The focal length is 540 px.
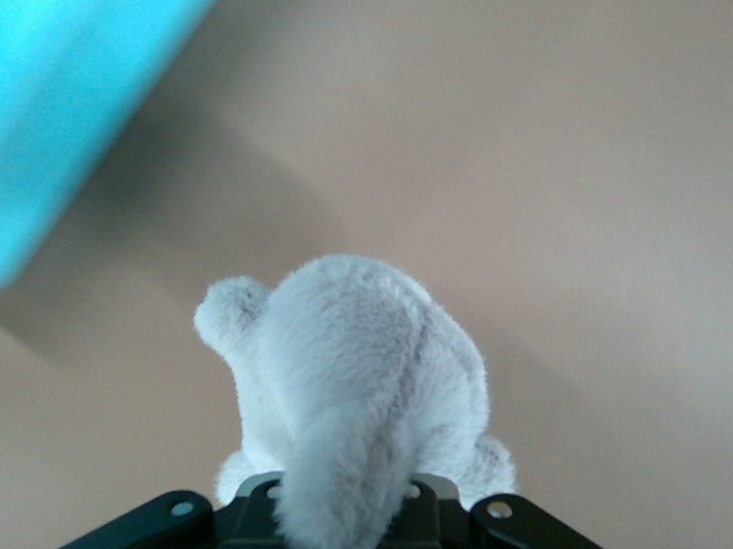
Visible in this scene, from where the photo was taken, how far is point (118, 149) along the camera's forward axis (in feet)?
1.07

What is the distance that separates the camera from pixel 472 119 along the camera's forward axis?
0.30m

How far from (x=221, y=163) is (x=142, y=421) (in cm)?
18.2

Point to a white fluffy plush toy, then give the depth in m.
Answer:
[351,388], 0.152 m

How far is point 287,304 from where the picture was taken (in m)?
0.19

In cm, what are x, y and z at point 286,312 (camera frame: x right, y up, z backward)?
(-2.7, -1.3, -18.6)

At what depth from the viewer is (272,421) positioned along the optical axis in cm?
17.9

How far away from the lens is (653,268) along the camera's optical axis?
311mm

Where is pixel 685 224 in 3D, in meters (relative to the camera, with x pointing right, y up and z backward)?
(0.187, 0.030, -0.304)

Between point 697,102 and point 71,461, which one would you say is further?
point 71,461

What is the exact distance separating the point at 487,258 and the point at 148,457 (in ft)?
0.87

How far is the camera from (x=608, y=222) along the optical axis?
1.010 feet

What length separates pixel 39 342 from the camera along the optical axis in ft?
1.18

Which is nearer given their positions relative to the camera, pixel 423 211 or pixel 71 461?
pixel 423 211

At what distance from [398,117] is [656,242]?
16.9cm

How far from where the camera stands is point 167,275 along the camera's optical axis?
0.34 m

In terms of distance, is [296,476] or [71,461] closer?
[296,476]

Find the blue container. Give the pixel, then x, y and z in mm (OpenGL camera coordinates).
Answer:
[42,84], at (-143, 84, -240)

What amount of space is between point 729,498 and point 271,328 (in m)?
0.34
